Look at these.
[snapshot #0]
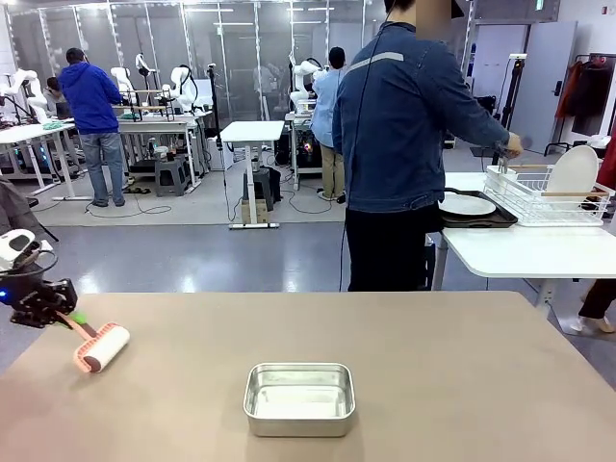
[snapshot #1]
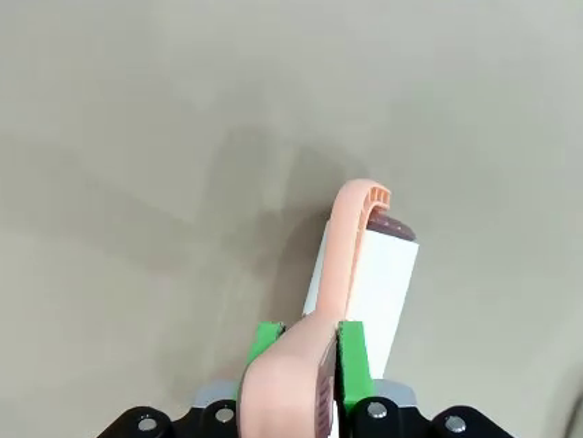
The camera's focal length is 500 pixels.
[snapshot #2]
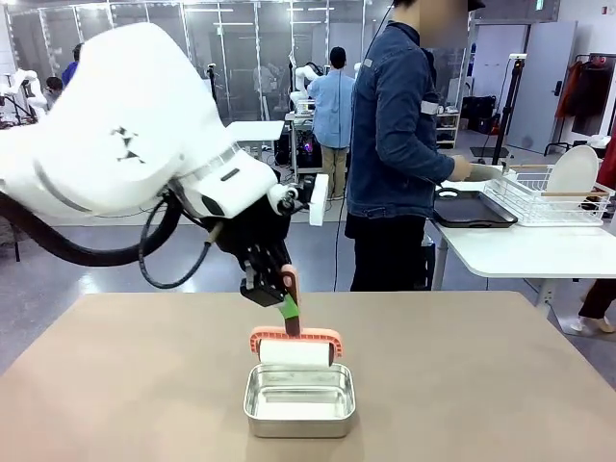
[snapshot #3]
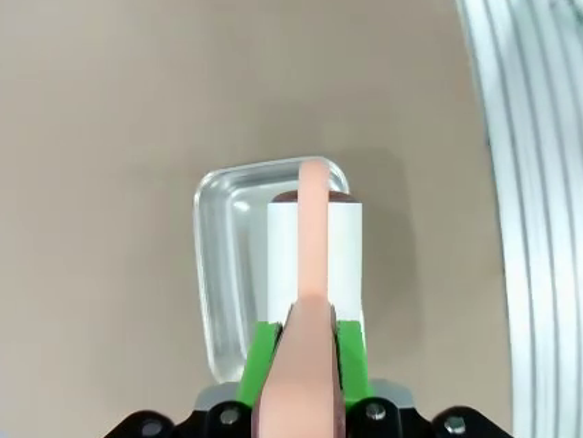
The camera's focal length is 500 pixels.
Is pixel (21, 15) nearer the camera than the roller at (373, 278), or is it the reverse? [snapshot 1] Pixel (21, 15).
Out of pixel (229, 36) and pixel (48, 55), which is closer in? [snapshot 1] Pixel (48, 55).
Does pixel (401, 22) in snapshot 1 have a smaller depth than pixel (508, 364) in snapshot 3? Yes.
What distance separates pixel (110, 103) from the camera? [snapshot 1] Around 18.9 centimeters.
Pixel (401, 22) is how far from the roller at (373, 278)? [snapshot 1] Around 13.7 centimeters.
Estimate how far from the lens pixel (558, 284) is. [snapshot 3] Around 52.2 centimeters.
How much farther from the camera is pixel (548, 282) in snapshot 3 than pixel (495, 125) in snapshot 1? 22.6 centimeters.
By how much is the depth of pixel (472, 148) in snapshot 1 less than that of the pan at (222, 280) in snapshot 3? 10.9 centimeters.
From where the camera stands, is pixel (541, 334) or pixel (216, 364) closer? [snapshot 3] Pixel (216, 364).
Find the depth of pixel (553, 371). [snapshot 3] Around 51.7 centimeters.
